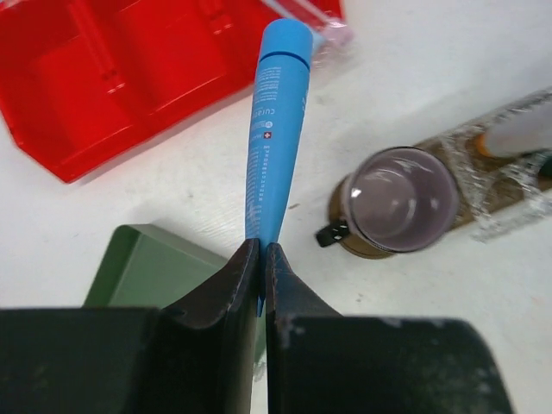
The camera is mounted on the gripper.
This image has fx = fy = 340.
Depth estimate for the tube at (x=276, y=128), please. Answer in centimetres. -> 16.3 cm
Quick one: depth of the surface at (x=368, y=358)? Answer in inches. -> 1.2 in
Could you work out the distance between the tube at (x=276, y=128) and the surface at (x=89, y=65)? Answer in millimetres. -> 367 mm
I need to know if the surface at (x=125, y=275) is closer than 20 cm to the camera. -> No
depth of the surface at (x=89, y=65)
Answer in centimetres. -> 41.3 cm
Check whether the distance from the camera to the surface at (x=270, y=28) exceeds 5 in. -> Yes
